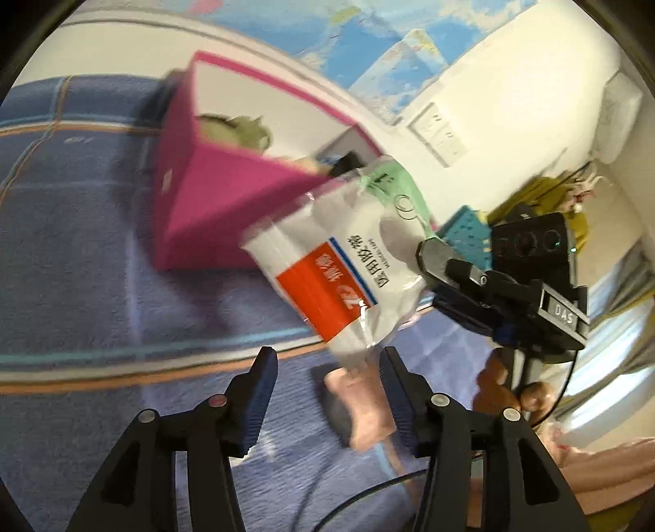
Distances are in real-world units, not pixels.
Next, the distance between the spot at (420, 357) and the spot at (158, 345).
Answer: 28.3 cm
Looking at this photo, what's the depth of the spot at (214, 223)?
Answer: 14.1 cm
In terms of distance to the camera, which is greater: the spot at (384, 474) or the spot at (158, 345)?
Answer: the spot at (384, 474)
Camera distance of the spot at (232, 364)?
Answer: 15.3 cm
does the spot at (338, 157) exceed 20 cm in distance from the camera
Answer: yes
